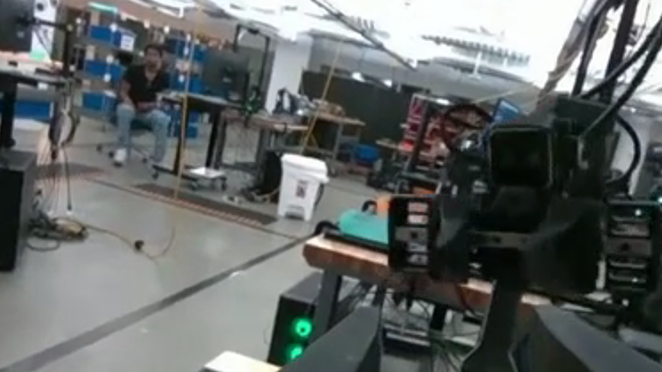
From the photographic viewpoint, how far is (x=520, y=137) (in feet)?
1.27

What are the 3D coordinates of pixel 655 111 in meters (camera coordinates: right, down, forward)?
(2.853, -0.669, 4.795)

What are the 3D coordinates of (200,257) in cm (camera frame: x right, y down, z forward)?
(-92.7, 52.1, 428.0)

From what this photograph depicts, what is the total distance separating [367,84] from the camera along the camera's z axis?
5.67 m

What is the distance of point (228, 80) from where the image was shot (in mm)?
5819

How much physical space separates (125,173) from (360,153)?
2.33m

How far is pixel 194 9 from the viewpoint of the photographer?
5.76m

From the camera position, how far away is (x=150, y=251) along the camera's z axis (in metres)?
4.22

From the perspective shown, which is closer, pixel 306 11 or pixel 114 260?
pixel 114 260

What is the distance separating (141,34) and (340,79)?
186.2cm

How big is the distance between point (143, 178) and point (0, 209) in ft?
8.67

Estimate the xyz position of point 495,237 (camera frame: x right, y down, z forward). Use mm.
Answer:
(113, 35, 382)

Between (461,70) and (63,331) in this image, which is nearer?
(63,331)

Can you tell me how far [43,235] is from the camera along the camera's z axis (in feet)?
13.51

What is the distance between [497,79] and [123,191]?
363.6cm

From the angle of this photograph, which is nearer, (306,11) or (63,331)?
(63,331)

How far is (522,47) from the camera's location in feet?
17.16

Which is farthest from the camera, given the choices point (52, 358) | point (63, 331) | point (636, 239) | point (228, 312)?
point (228, 312)

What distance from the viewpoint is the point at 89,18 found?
556.3cm

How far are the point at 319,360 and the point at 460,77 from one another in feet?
18.37

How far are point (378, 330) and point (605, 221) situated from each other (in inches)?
12.15

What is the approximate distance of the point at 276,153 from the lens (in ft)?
19.52

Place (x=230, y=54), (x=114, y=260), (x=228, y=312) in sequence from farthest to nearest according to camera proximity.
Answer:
(x=230, y=54) > (x=114, y=260) > (x=228, y=312)
